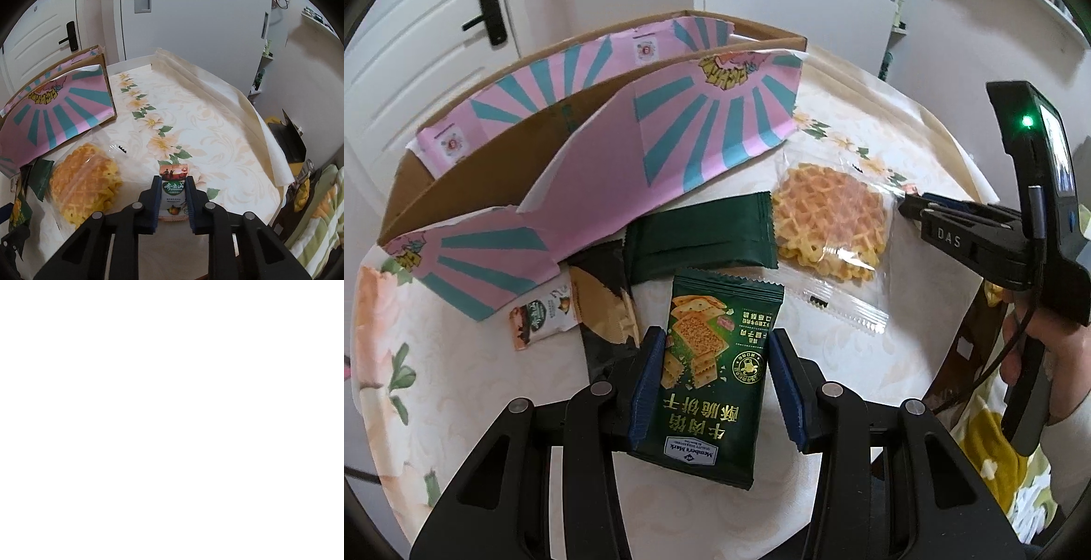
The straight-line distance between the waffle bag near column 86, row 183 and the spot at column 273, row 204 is 19.2 cm.
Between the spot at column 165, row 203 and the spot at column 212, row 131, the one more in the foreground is the spot at column 165, row 203.
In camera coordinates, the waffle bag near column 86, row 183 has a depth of 9.5 cm.
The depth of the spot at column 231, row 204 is 11.0 cm.
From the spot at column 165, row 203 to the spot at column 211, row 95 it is 17.0 cm.
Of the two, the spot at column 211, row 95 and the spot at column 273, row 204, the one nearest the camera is the spot at column 273, row 204.
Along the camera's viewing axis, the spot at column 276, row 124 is 65.7 cm out.
